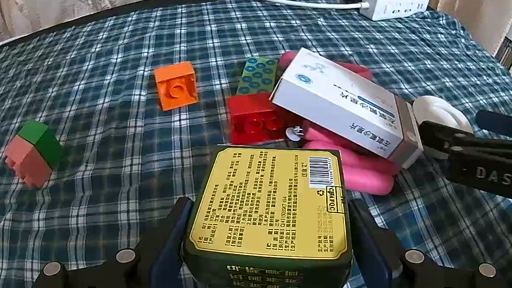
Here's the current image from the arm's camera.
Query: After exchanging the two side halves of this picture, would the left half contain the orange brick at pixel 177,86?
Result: No.
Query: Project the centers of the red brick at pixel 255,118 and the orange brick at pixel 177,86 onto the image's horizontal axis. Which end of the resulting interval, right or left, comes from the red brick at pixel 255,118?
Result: Right.
